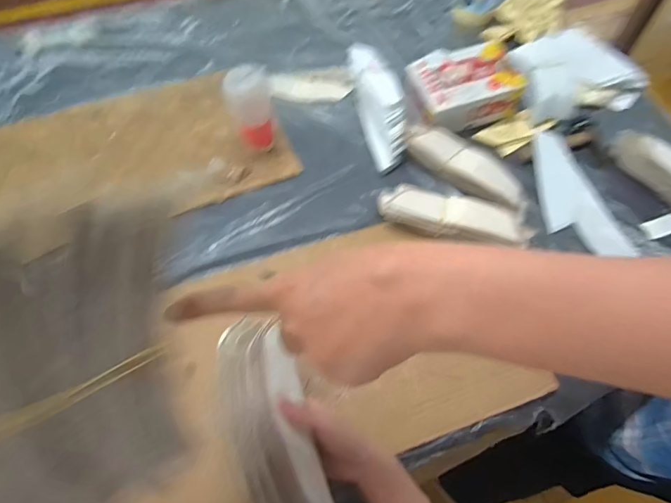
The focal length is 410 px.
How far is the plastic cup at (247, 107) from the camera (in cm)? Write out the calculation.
Endpoints: (240, 65), (259, 151)
Real size ≈ 13.6 cm
Apparent size = √((259 − 240)² + (151 − 65)²) = 88 px
Distance from the camera = focal length × real size / apparent size = 410 × 13.6 / 88 = 63.4 cm
